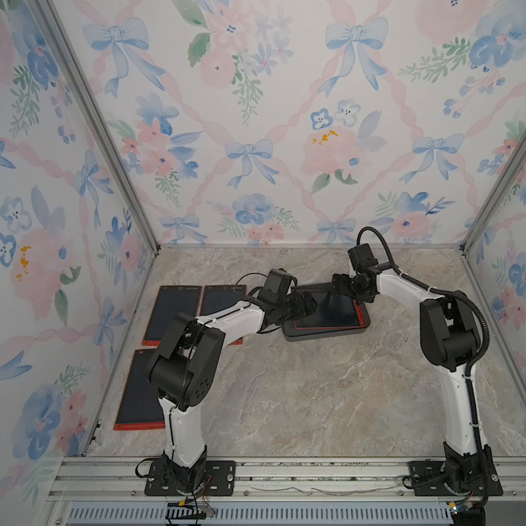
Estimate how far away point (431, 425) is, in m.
0.835
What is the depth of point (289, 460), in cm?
79.0
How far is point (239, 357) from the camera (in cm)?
95.1
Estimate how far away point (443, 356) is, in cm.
60.5
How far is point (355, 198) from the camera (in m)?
1.109
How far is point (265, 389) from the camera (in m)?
0.893
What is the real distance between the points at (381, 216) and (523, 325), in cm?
55.3
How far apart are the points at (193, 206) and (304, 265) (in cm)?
43.8
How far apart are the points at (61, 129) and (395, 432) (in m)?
1.098
